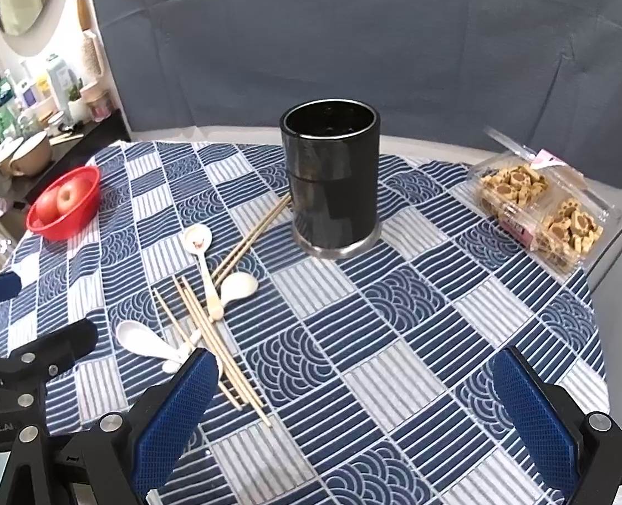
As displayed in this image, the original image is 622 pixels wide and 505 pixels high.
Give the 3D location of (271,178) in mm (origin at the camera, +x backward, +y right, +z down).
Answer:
(-545, -65, -120)

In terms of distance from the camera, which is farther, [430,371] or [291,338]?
[291,338]

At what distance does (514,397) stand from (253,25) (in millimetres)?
628

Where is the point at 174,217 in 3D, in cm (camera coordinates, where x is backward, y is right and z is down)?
(-50.2, -21.3, -5.5)

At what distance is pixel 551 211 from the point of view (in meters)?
0.392

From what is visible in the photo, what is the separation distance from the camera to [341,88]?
0.545 m

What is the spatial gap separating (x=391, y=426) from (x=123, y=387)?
0.288 m

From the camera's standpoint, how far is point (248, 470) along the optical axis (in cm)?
25.8

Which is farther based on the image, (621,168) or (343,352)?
(621,168)

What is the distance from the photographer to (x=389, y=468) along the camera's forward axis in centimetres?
24.8

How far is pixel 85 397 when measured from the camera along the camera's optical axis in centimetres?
30.9

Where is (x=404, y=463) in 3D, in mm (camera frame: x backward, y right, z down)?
(-249, 77, 185)

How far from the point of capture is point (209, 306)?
373mm

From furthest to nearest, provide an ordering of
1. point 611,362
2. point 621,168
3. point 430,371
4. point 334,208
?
point 611,362
point 621,168
point 334,208
point 430,371

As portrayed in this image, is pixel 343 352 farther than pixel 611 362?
No

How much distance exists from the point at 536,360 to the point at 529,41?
454mm

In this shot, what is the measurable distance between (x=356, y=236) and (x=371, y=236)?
28mm

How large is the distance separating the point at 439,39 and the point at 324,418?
0.530m

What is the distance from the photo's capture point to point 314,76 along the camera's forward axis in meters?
0.543

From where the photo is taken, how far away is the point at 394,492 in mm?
232

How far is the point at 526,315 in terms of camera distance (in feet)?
1.078

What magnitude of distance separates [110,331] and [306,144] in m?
0.327

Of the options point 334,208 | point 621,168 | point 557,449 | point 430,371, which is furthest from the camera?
point 621,168
